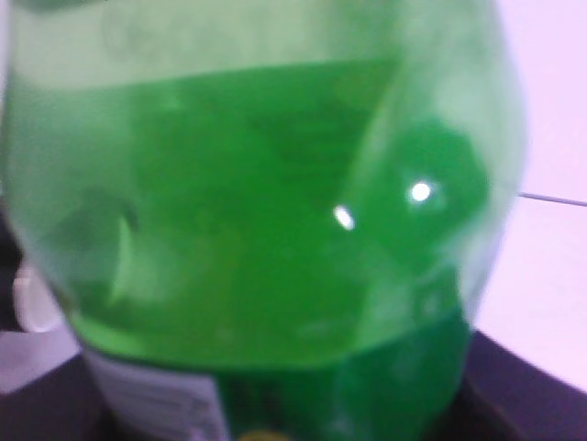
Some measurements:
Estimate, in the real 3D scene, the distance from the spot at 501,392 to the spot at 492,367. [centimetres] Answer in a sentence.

The Euclidean distance from the spot at 501,392 to the spot at 492,367 measures 0.8 cm.

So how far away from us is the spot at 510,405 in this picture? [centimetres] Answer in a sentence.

From where the picture was taken, the spot at 510,405 is about 6.1 cm away.

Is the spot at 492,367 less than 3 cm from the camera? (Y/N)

N

